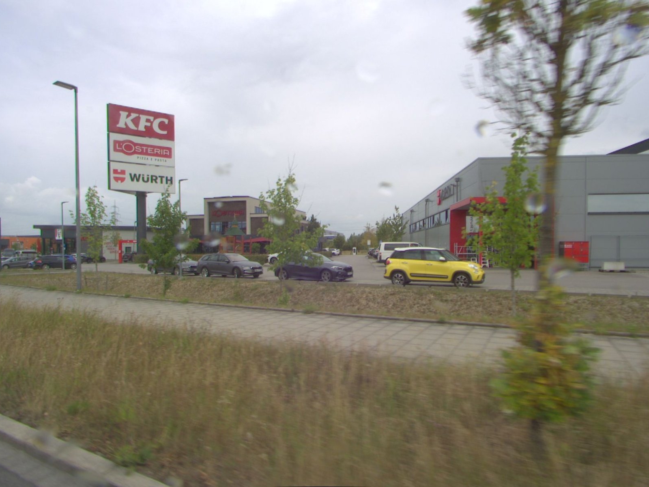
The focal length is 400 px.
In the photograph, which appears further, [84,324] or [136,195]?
[136,195]

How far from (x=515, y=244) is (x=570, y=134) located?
9.13m

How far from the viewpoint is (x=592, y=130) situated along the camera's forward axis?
2.58 meters

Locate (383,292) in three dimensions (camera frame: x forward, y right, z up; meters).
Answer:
(16.38, 2.42, -1.95)

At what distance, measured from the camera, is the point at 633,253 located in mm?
23883

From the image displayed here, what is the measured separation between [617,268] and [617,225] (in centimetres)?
290

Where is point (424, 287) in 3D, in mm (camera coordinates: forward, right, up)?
(16535, 4136, -1737)

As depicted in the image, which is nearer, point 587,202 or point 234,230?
point 587,202

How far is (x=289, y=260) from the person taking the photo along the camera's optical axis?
14.5 m

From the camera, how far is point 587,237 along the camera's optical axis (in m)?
24.1

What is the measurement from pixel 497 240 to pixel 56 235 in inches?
3358

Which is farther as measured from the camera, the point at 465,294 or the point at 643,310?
the point at 465,294

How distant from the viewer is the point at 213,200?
6349 cm

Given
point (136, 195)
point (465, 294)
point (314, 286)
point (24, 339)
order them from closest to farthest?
1. point (24, 339)
2. point (465, 294)
3. point (314, 286)
4. point (136, 195)

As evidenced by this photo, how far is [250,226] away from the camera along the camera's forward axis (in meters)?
62.0

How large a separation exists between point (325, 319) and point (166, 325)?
3114 millimetres

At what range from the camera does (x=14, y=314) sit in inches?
321

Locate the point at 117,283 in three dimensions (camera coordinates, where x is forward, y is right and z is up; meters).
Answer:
(25.94, -13.66, -2.56)

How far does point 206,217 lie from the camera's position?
63883 mm

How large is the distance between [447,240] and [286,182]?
71.4ft

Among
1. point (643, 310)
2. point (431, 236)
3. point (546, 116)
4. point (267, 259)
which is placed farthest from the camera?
point (267, 259)

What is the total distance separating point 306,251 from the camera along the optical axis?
14881mm

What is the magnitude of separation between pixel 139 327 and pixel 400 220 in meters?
36.4
